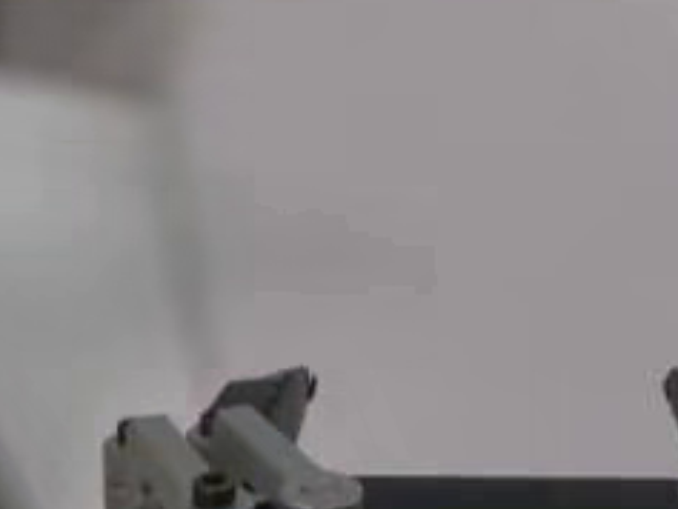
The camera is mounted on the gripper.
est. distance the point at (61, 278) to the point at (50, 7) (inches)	25.9
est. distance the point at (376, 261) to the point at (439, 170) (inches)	3.1
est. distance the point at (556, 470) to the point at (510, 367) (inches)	2.2
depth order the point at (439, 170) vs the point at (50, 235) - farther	point at (50, 235)
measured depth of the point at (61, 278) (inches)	29.5
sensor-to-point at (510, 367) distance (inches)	18.3
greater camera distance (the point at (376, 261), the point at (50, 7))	point at (50, 7)
